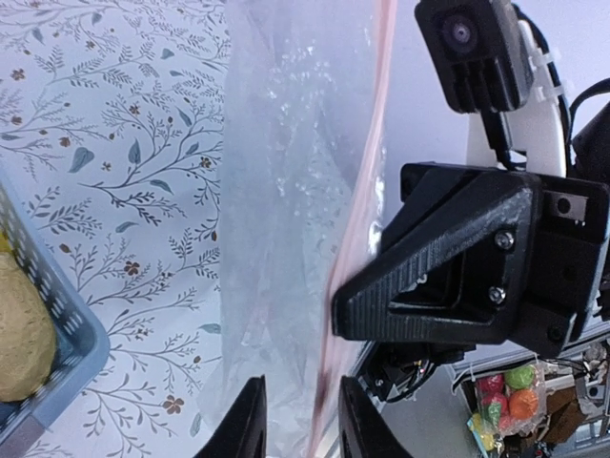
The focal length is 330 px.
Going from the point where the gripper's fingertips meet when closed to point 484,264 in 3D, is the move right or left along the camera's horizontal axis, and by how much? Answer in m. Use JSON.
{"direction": "right", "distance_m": 0.065}

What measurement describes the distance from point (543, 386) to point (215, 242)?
2.809ft

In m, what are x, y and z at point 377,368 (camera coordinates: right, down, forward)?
(0.112, 0.211, 0.438)

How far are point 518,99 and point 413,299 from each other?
8.3cm

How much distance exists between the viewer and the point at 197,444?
22.7 centimetres

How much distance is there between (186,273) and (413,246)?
255 millimetres

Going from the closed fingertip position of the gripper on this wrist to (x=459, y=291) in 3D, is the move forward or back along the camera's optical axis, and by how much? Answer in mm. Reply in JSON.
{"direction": "forward", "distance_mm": 21}

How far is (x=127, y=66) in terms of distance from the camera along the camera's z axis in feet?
1.083

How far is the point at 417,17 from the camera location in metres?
0.103

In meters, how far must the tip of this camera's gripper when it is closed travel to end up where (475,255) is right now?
0.076

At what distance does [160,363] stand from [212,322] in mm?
68

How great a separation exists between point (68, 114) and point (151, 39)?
0.197 metres

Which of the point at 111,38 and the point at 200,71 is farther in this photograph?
the point at 200,71

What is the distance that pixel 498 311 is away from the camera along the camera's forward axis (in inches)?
3.95

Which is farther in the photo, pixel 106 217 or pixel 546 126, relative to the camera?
pixel 106 217

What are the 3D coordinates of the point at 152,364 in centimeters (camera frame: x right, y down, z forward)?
(-12.4, 11.6, 23.5)

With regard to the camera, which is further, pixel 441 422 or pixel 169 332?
pixel 441 422

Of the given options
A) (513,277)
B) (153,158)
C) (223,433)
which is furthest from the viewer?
(153,158)

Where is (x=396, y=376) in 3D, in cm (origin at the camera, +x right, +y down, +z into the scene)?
(14.7, 23.6, 45.5)

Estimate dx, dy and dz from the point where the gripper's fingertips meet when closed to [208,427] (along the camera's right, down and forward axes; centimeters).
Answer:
(-8.3, 12.8, 14.8)

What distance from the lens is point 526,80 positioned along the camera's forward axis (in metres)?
0.089

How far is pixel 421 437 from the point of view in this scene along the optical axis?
46.3 centimetres

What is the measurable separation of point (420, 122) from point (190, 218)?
45.7 cm

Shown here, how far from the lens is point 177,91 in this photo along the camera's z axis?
379 millimetres

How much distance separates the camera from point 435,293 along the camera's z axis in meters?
0.123

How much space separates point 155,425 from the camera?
21.1 centimetres

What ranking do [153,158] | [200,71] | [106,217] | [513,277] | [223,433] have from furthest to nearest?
[200,71], [153,158], [106,217], [513,277], [223,433]
